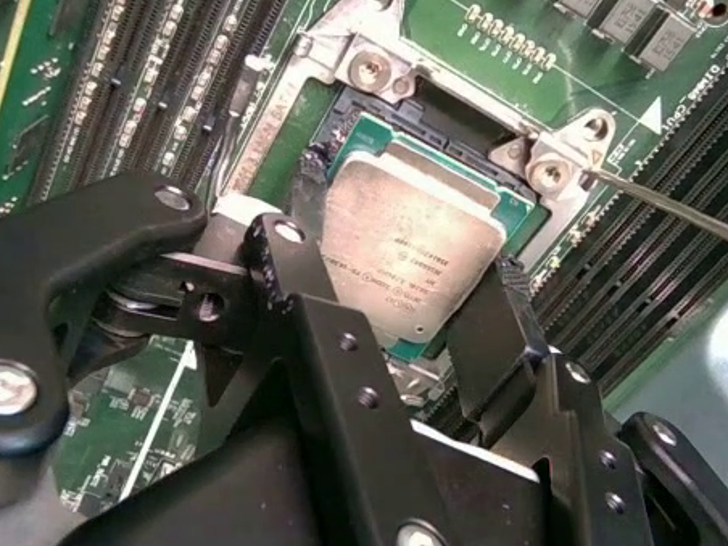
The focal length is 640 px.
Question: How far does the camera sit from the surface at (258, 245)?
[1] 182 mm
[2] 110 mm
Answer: 2

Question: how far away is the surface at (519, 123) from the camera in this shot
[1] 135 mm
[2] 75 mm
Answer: 1

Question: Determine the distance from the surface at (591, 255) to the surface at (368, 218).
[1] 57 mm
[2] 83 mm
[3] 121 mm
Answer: 1

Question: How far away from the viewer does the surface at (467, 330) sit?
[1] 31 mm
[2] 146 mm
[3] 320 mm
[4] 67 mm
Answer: 2

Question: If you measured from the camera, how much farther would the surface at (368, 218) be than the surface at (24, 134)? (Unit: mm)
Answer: 21 mm.

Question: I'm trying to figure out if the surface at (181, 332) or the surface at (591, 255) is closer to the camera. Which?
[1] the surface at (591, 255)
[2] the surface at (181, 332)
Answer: 2

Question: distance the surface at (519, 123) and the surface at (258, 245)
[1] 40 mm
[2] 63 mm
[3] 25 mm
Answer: 2

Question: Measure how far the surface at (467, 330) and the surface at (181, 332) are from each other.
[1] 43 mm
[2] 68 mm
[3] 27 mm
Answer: 2

